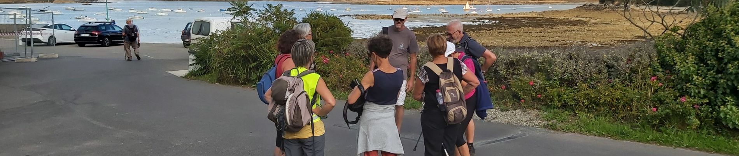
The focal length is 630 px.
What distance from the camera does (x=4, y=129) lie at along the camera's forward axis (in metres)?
7.59

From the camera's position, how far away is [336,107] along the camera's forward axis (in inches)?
368

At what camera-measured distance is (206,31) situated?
20.6 m

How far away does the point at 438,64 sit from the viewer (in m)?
4.71

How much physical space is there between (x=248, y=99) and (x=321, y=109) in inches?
238

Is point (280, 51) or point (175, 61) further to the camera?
point (175, 61)

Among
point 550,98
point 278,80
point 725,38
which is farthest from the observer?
point 550,98

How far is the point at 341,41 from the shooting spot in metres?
11.6

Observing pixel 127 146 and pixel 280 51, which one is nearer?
pixel 280 51

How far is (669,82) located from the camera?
715 cm

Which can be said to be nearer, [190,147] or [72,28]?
[190,147]

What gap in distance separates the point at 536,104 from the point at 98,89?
782 centimetres

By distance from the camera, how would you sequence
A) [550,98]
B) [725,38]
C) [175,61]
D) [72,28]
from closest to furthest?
[725,38], [550,98], [175,61], [72,28]

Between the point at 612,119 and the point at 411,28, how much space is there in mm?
35331

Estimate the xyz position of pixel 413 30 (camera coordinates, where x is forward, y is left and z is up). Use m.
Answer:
(39.16, -2.73, 2.97)

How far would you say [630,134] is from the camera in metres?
6.77

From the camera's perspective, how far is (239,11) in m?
12.7

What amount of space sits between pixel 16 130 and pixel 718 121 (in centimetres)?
801

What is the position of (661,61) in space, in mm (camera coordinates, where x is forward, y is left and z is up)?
(7379, -3433, 190)

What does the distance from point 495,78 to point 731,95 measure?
10.4 feet

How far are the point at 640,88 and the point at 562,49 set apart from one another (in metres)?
1.84

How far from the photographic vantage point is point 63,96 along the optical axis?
10523 mm

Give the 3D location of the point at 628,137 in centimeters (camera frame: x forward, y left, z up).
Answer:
(674, -278, -64)
